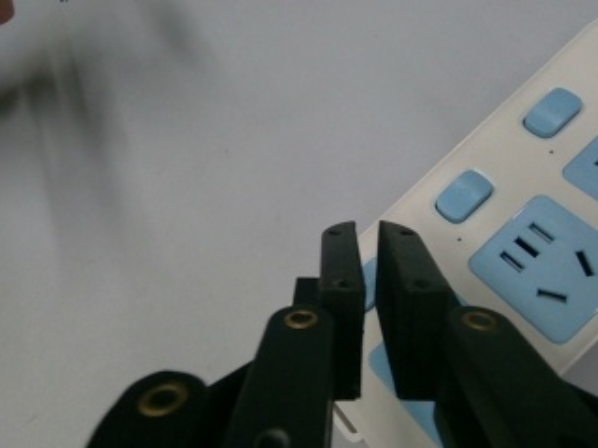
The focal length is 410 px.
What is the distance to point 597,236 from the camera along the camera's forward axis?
113 mm

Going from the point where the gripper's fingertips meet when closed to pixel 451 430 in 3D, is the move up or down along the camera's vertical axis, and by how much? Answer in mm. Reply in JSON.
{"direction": "down", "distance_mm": 27}

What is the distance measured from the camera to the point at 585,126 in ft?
0.411

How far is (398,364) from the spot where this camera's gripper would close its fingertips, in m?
0.043

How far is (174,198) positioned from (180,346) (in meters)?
0.075

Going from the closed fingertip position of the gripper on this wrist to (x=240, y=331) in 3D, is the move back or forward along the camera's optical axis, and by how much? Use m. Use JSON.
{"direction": "forward", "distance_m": 0.061}

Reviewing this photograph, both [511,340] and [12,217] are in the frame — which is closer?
[511,340]

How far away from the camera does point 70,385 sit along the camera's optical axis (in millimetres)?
192

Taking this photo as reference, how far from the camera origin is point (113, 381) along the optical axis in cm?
18.5

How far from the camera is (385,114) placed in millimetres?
187

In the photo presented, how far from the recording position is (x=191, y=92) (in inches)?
9.38

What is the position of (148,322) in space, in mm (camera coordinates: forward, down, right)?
(190, 45, -68)

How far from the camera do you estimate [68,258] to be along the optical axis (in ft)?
0.728

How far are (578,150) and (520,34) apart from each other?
3.35 inches

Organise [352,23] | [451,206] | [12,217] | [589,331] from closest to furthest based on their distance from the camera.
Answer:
[589,331] → [451,206] → [352,23] → [12,217]

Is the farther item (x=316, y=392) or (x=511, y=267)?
(x=511, y=267)

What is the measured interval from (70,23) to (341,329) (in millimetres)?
344

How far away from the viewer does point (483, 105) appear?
17.2cm

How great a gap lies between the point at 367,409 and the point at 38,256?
20.0 centimetres

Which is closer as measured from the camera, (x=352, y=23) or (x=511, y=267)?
(x=511, y=267)

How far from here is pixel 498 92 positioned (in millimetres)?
172

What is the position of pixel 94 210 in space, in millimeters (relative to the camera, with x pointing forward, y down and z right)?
(229, -8, -111)

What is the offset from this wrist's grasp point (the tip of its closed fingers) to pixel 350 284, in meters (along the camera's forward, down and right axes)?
(-0.040, 0.004, -0.007)

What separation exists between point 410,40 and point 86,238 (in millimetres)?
197

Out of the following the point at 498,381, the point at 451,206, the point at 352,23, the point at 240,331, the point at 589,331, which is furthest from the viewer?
the point at 352,23

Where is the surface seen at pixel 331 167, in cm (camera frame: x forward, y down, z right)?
(18.7, -2.6, 1.5)

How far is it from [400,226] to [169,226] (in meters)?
0.143
